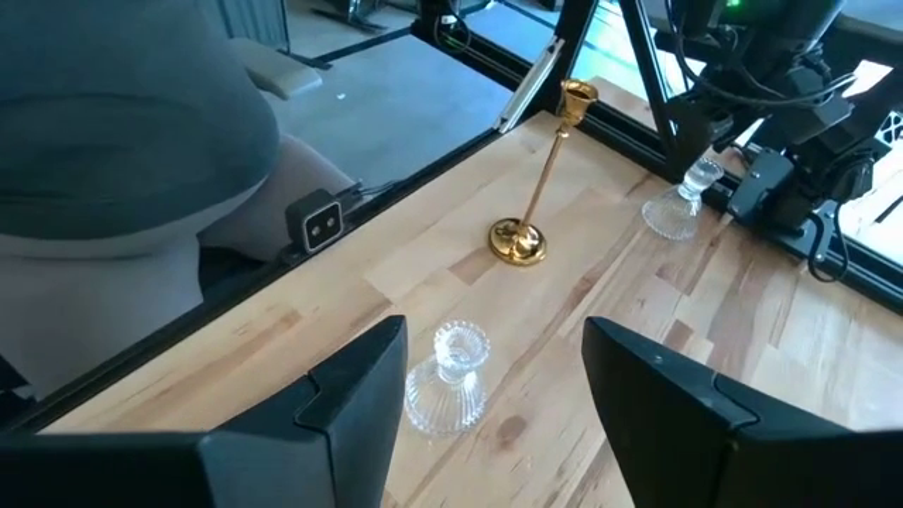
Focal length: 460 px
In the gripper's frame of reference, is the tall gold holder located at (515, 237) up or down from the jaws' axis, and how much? down by 10.5 cm
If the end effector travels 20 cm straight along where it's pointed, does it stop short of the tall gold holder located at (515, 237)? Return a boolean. true
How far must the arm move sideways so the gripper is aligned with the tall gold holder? right by 5.0 cm
